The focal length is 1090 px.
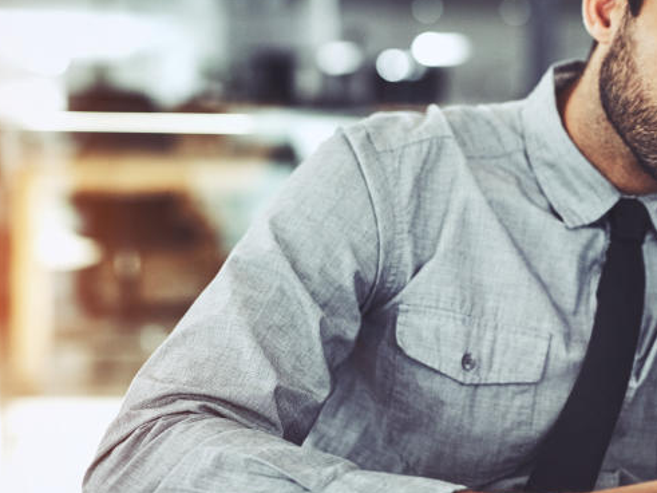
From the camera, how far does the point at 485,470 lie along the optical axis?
4.02 feet

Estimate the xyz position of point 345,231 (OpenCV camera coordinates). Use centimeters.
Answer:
(2, -2, 118)

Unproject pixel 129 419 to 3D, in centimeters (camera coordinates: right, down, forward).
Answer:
(-18, 15, 100)

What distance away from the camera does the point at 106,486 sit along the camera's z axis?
962 mm

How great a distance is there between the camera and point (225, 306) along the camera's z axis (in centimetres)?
105

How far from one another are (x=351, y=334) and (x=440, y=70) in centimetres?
649

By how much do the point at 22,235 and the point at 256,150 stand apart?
3.30ft

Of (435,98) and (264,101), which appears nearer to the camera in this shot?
(264,101)

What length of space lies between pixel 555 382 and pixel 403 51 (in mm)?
7168

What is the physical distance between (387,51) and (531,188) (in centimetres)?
679

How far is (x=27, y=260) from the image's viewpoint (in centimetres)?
457

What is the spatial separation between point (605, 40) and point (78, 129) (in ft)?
11.6

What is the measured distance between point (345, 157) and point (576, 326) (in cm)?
33

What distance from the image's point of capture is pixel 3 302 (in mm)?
4510

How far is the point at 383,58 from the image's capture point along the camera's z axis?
7.31m

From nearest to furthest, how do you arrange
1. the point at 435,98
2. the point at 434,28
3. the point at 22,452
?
the point at 22,452
the point at 435,98
the point at 434,28

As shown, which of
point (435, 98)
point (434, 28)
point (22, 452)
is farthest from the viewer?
point (434, 28)

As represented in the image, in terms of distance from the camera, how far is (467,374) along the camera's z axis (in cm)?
121

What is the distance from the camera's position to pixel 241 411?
1018 millimetres

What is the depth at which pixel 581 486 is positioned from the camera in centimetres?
120

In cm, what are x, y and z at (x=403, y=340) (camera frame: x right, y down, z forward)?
(8, 11, 122)

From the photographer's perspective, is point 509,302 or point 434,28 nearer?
point 509,302
